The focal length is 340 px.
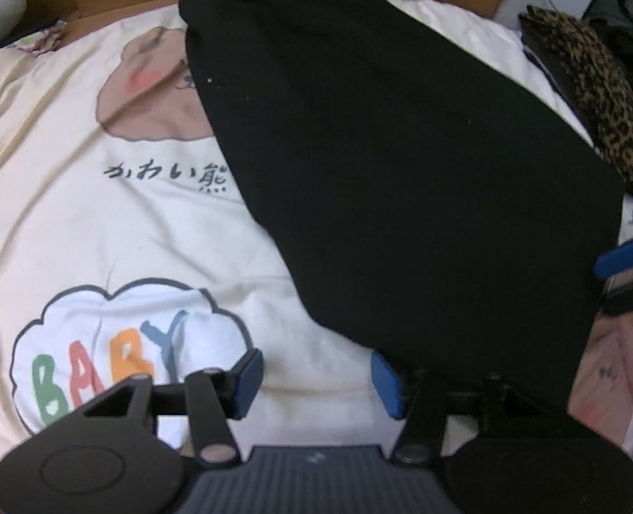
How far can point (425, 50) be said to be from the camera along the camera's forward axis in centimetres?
26.8

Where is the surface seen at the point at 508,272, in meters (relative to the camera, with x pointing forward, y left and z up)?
(0.200, -0.130, -0.009)

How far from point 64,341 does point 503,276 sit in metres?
0.290

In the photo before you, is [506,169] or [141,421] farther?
[506,169]

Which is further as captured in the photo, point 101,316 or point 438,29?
point 438,29

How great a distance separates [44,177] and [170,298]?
0.553 feet

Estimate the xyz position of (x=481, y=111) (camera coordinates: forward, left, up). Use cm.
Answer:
(25.0, -14.5, 13.2)

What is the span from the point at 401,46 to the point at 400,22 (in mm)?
46

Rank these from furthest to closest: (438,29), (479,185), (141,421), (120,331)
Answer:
(438,29)
(479,185)
(120,331)
(141,421)

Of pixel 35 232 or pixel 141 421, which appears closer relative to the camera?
pixel 141 421

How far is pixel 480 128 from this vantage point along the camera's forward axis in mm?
241

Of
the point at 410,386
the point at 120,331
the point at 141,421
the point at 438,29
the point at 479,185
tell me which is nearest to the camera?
the point at 141,421

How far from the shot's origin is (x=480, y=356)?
0.175m

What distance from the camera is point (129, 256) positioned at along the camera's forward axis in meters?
0.184

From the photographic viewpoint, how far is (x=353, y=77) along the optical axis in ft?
0.798

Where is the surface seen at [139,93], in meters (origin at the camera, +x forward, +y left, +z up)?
(0.236, 0.153, 0.146)

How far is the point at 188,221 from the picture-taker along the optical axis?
197 millimetres

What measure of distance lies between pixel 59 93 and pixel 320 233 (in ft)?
1.017

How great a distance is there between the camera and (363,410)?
173mm

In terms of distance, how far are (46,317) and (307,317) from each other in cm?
17.5

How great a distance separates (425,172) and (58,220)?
268mm

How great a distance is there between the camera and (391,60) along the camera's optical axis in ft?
0.828

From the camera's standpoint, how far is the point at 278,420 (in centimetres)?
16.9
